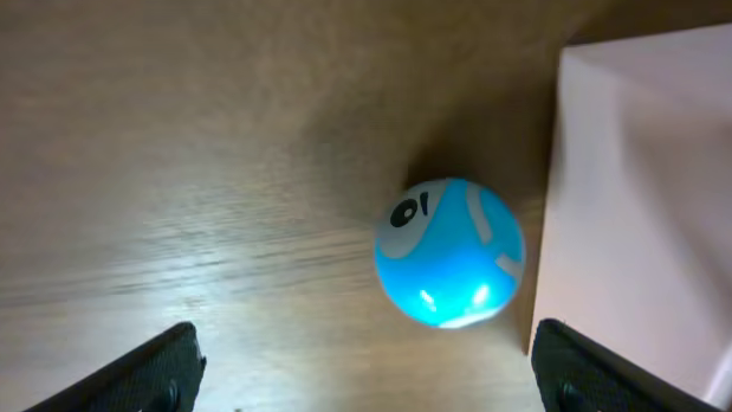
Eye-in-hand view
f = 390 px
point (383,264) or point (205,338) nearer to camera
Point (383,264).
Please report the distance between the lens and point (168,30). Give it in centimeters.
14.7 centimeters.
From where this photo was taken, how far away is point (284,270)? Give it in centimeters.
20.7 centimeters.
